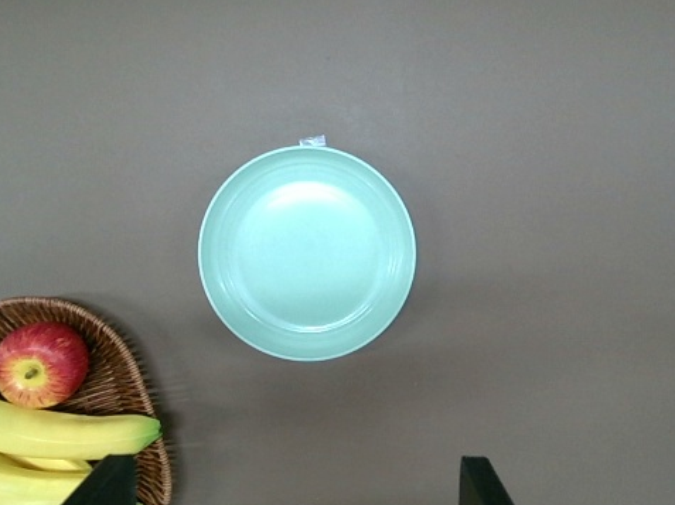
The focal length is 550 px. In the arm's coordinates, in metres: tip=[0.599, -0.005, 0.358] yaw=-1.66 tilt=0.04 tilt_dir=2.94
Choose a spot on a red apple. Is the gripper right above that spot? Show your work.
Red apple: pixel (38, 364)
Where the gripper would land: (325, 277)
Error right in the picture ≈ -0.244 m
Error up in the picture ≈ -0.060 m
Picture right, in the arm's axes = (cos(yaw), sin(yaw)) = (cos(-1.66), sin(-1.66)) = (-0.089, -0.996)
Picture up, in the arm's axes = (-sin(yaw), cos(yaw)) = (0.996, -0.089)
Move = error right × picture right + error up × picture up = -0.244 × (-0.089, -0.996) + (-0.060) × (0.996, -0.089) = (-0.038, 0.248) m
Target = tip + move = (0.599, -0.005) + (-0.038, 0.248) = (0.561, 0.243) m
Length of the move = √((-0.038)² + 0.248²) = 0.251 m
Lined up (within 0.02 m)? 0.251 ≥ 0.02, so no
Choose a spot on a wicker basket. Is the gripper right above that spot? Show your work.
Wicker basket: pixel (48, 309)
Where the gripper would land: (325, 277)
Error right in the picture ≈ -0.253 m
Error up in the picture ≈ -0.021 m
Picture right, in the arm's axes = (cos(yaw), sin(yaw)) = (cos(-1.66), sin(-1.66)) = (-0.089, -0.996)
Picture up, in the arm's axes = (-sin(yaw), cos(yaw)) = (0.996, -0.089)
Move = error right × picture right + error up × picture up = -0.253 × (-0.089, -0.996) + (-0.021) × (0.996, -0.089) = (0.002, 0.254) m
Target = tip + move = (0.599, -0.005) + (0.002, 0.254) = (0.601, 0.249) m
Length of the move = √(0.002² + 0.254²) = 0.254 m
Lined up (within 0.02 m)? 0.254 ≥ 0.02, so no
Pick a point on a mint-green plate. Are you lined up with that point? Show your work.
Mint-green plate: pixel (309, 256)
Where the gripper would land: (325, 277)
Error right in the picture ≈ -0.015 m
Error up in the picture ≈ 0.020 m
Picture right, in the arm's axes = (cos(yaw), sin(yaw)) = (cos(-1.66), sin(-1.66)) = (-0.089, -0.996)
Picture up, in the arm's axes = (-sin(yaw), cos(yaw)) = (0.996, -0.089)
Move = error right × picture right + error up × picture up = -0.015 × (-0.089, -0.996) + 0.020 × (0.996, -0.089) = (0.021, 0.013) m
Target = tip + move = (0.599, -0.005) + (0.021, 0.013) = (0.620, 0.008) m
Length of the move = √(0.021² + 0.013²) = 0.025 m
Lined up (within 0.02 m)? 0.025 ≥ 0.02, so no
